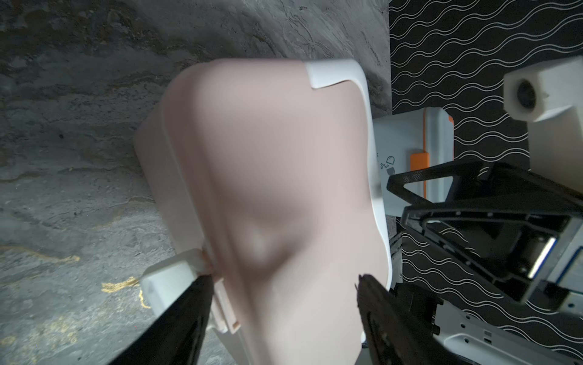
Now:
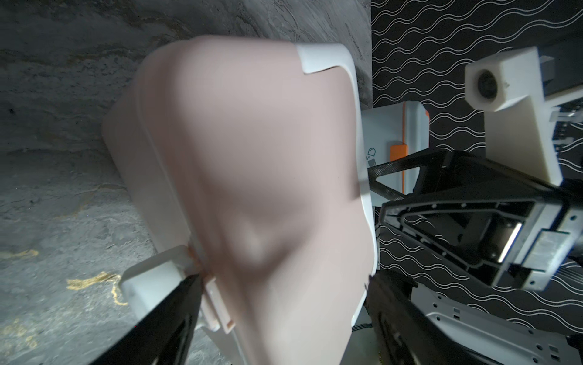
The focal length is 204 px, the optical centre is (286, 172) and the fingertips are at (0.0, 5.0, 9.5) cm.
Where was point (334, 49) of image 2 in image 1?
[344, 64]
